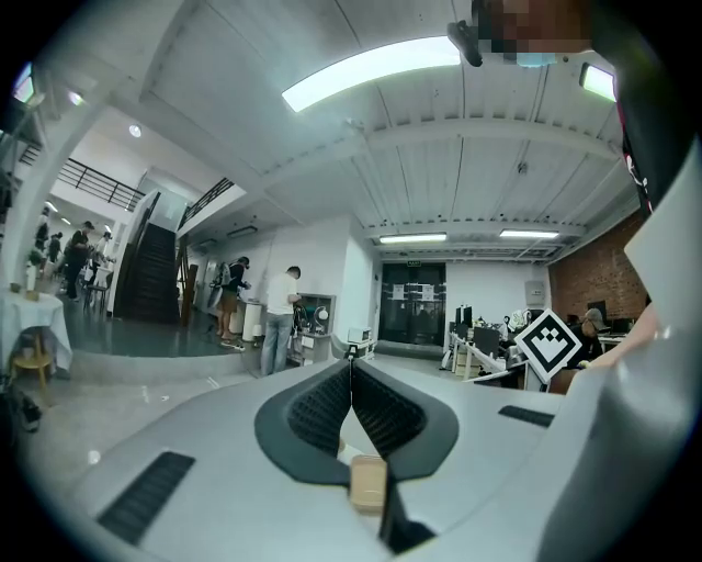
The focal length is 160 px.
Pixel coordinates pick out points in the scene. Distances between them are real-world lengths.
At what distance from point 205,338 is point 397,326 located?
4678 millimetres

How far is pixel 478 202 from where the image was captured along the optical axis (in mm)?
2210

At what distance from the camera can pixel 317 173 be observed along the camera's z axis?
2.135 m

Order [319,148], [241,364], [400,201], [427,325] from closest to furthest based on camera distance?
[319,148]
[241,364]
[400,201]
[427,325]

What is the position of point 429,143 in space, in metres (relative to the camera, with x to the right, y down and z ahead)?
(0.893, -1.522, 1.459)

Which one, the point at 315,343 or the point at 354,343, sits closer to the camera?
the point at 315,343

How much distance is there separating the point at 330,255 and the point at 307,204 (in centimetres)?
104.9

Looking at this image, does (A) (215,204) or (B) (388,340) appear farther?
(B) (388,340)

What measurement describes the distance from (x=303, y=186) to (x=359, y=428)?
3208 millimetres

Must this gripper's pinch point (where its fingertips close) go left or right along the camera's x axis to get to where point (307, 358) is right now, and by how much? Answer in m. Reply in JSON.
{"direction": "left", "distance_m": 0.607}

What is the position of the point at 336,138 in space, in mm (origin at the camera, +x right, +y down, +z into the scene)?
(-155, -1598, 1572)

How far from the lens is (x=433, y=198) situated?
7.775 ft

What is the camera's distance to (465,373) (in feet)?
6.358

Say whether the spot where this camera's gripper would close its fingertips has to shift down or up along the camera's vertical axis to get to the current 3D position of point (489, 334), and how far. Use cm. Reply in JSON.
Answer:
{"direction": "down", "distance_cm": 49.0}

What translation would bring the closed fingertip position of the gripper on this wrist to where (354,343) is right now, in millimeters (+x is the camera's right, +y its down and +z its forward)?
(80, 1069, 2679)

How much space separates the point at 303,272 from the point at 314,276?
0.270m

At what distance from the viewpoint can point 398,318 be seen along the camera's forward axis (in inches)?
189.57

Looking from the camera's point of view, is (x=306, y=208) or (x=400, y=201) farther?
(x=306, y=208)

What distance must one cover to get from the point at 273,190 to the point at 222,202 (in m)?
1.262

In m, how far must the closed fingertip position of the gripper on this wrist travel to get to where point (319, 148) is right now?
2.321

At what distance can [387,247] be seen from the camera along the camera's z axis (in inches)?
170.56

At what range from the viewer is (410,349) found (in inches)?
176.11

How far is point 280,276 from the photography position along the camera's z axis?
2356 millimetres

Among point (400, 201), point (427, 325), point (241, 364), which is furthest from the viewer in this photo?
point (427, 325)

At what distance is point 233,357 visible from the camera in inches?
76.36

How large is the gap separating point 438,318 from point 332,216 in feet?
12.889

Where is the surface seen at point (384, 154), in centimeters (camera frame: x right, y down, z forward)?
(42.1, -151.4, 172.9)
